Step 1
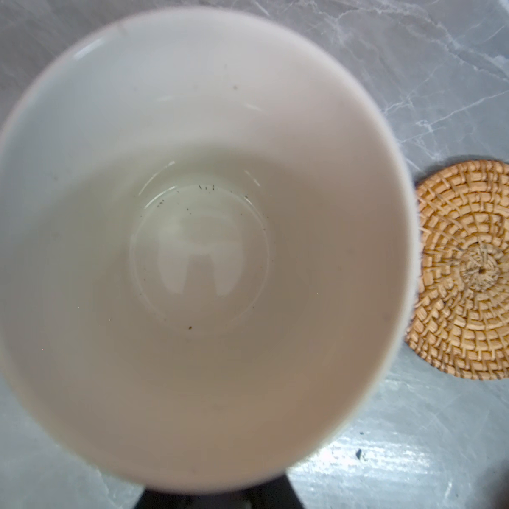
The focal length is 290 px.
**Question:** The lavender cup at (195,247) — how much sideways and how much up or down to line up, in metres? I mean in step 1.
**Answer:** 0.009 m to the left; 0.028 m up.

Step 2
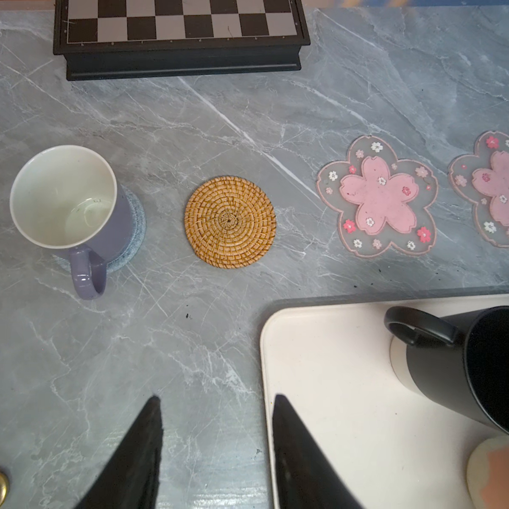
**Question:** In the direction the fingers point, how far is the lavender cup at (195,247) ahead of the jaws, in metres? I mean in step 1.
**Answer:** 0.061 m.

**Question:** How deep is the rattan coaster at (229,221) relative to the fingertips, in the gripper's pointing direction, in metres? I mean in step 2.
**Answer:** 0.250 m.

